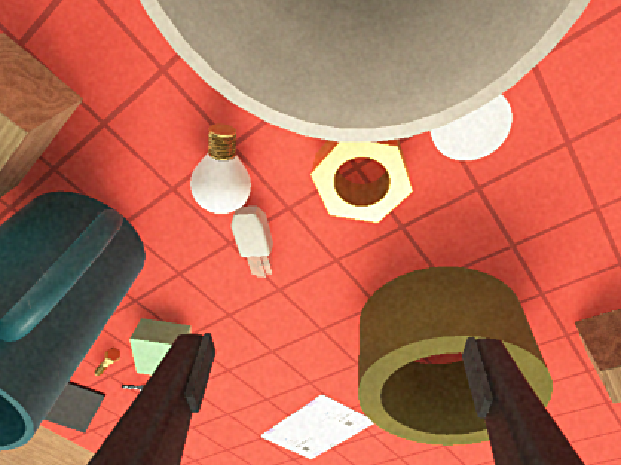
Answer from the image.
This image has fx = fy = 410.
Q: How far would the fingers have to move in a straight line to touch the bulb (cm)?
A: ~10.2cm.
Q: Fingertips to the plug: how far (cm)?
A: ~11.6cm.
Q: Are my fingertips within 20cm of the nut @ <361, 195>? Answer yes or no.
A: Yes.
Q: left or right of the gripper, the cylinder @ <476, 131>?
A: Right.
